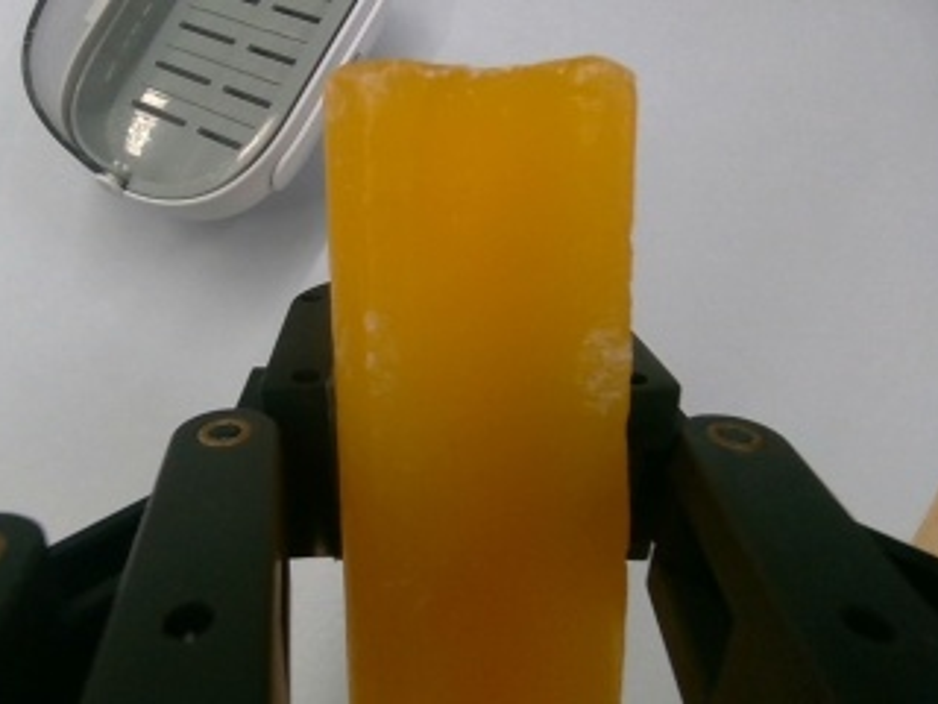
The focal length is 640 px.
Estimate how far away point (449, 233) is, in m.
0.071
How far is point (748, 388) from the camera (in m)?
0.237
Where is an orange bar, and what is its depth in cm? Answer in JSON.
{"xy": [482, 156], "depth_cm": 6.9}
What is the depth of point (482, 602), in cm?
7.7
